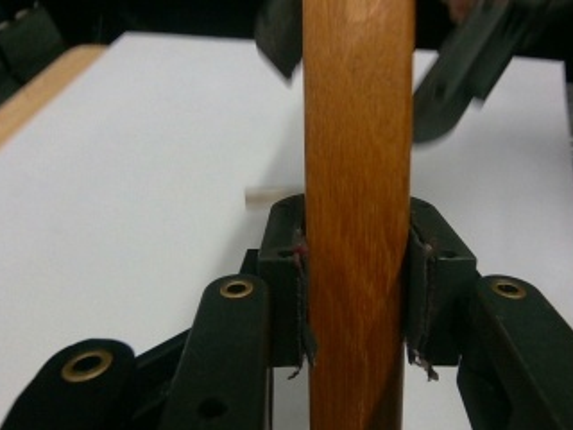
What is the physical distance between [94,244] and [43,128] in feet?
0.598

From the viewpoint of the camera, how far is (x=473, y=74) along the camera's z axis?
0.343 ft

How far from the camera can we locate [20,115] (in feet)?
1.493

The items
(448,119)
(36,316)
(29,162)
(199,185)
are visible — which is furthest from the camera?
(29,162)

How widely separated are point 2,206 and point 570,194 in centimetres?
44.9

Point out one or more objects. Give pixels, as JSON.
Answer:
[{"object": "small pale peg", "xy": [271, 194]}]

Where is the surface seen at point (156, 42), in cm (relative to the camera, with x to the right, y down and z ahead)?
(-15.8, -21.2, 48.7)

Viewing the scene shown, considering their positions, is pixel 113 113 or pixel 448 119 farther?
pixel 113 113

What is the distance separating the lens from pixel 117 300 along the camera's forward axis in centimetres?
26.7

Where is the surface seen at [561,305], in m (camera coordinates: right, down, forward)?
(0.164, 0.054, 0.219)

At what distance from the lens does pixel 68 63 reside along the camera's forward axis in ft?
1.707

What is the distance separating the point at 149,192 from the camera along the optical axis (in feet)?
1.069

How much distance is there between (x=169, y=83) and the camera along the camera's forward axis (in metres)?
0.425

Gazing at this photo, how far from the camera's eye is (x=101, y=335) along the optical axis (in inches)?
9.94

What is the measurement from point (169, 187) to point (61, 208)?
0.089m

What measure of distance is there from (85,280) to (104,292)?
0.070ft

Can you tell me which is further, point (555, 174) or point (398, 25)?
point (555, 174)

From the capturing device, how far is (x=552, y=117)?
0.314 metres
